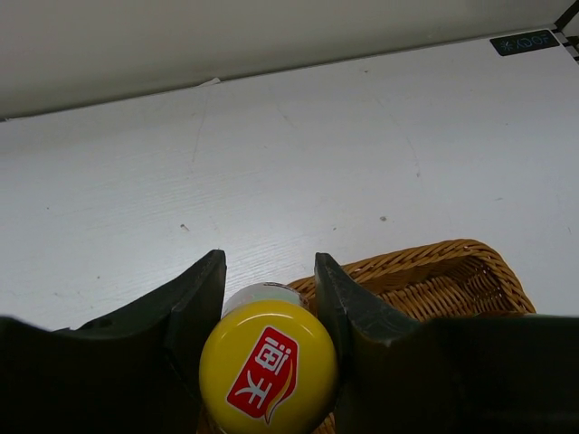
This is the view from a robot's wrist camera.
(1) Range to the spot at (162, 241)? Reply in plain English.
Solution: I'd say 13.5 inches.
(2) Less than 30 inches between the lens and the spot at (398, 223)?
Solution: yes
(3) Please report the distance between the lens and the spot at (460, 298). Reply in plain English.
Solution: Roughly 13.4 inches from the viewpoint.
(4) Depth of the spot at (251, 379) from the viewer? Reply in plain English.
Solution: That's 3.2 inches.
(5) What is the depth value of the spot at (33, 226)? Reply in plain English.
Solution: Maybe 13.2 inches.
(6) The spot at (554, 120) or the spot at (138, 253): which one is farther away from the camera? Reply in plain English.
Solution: The spot at (554, 120) lies farther out.
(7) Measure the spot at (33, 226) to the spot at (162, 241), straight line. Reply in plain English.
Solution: Close to 4.8 inches.
